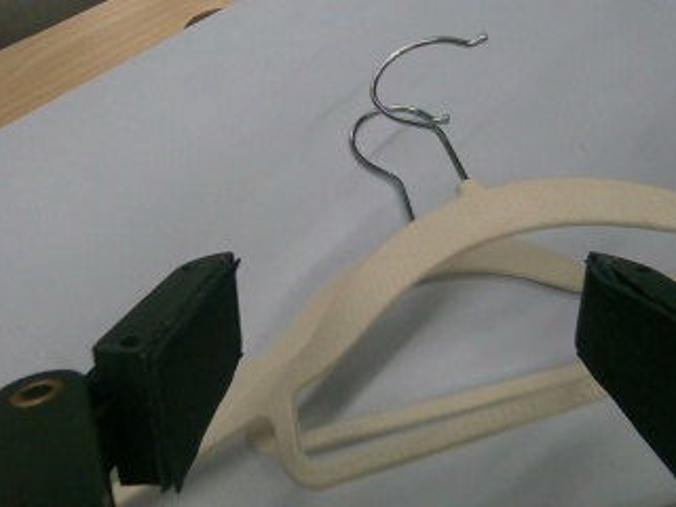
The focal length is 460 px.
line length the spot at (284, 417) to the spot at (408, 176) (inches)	5
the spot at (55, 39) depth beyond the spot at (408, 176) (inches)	4
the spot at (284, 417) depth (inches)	6
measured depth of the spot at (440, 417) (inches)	6
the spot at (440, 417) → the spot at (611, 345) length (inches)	3
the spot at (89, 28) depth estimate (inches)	12
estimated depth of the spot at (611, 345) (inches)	3
